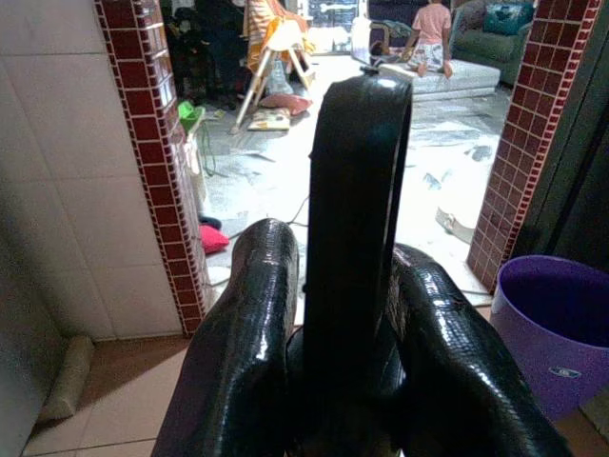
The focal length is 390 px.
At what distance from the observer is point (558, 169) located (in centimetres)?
100.3

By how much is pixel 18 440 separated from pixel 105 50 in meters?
0.769

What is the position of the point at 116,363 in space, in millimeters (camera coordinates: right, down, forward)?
(-506, 366, 1031)

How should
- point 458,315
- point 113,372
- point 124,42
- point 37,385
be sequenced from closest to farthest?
point 458,315, point 124,42, point 37,385, point 113,372

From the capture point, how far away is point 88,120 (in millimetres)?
776

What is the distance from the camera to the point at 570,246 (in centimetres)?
109.2

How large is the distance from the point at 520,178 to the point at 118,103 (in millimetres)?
1002

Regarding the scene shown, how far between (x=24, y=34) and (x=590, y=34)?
113.0 cm

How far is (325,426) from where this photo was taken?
65 mm

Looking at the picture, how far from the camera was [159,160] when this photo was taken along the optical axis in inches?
32.48

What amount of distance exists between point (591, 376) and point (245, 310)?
0.911 metres

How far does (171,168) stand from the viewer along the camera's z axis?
842 mm

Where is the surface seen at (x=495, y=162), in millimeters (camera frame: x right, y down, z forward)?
(568, -192, 1157)

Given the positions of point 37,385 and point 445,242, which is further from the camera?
point 445,242

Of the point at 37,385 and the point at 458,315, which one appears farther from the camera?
the point at 37,385

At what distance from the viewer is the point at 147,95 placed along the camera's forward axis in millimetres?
754

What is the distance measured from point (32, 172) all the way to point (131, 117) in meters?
0.260

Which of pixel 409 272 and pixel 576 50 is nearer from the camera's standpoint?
pixel 409 272

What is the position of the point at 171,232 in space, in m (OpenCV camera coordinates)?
(-0.319, 0.015, 0.919)

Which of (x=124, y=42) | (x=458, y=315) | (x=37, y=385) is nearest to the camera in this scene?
(x=458, y=315)

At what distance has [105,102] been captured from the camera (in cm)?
76.1

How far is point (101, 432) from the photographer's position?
2.882 feet

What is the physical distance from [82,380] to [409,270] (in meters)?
1.122
